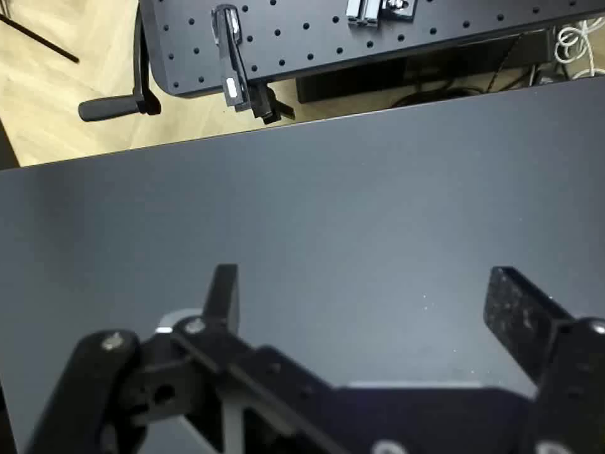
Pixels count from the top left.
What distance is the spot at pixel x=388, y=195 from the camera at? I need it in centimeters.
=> 49.3 cm
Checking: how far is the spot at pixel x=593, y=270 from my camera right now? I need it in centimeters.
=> 47.3 cm
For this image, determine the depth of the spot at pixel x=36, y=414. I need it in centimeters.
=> 62.2 cm
